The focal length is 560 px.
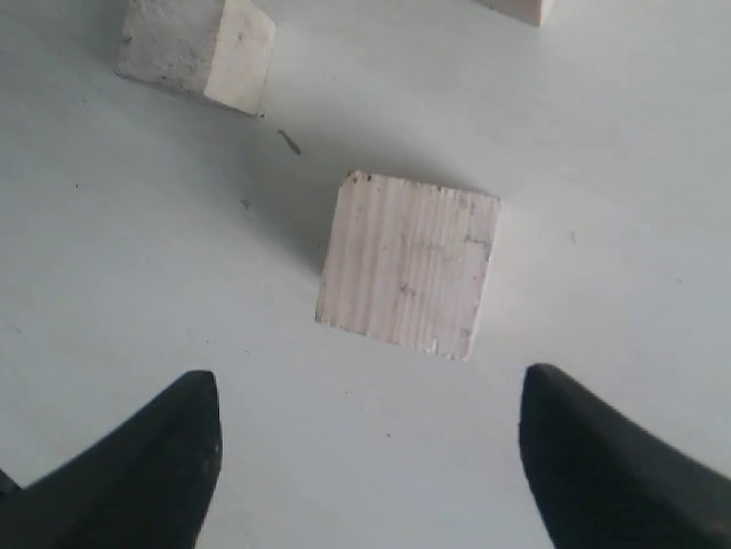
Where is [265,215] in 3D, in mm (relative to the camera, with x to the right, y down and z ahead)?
(-42, -16, 239)

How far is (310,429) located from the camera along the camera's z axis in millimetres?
236

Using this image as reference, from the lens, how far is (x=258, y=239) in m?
0.24

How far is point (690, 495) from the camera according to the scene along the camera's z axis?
7.0 cm

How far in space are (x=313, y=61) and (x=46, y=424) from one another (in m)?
0.22

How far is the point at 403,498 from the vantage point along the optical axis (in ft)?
0.74

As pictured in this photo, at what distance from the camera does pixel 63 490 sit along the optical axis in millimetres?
75

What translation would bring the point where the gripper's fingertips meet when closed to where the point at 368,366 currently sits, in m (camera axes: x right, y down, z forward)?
(0.000, 0.012, 0.108)

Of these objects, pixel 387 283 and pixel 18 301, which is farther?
pixel 18 301

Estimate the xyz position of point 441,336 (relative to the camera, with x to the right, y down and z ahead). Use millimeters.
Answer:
(23, 25, 169)

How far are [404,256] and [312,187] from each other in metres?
0.07

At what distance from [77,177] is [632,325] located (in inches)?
9.67

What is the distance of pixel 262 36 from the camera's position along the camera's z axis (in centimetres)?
22.4

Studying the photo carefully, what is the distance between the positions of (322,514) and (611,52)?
21.0cm

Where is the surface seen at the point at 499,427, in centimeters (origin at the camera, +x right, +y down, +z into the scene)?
(5.1, 6.6, 21.4)

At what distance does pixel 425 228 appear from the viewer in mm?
169

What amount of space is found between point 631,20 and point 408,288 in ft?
0.40

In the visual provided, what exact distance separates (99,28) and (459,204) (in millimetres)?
196

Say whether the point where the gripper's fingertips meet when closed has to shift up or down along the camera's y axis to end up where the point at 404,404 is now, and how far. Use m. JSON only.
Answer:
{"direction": "down", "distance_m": 0.027}

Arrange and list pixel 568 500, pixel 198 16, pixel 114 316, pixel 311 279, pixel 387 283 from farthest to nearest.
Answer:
pixel 114 316 > pixel 311 279 > pixel 198 16 > pixel 387 283 > pixel 568 500

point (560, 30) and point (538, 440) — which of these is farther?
point (560, 30)

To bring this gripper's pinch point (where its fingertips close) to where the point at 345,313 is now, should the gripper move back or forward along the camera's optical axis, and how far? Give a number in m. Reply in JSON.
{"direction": "forward", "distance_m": 0.057}

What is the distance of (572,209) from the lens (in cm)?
20.3

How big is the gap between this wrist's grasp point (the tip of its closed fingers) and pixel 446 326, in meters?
0.06

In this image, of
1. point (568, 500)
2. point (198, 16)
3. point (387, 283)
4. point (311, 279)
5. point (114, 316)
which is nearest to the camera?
point (568, 500)

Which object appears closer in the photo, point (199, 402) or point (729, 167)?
point (199, 402)

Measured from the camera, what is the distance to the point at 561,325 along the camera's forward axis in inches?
8.10
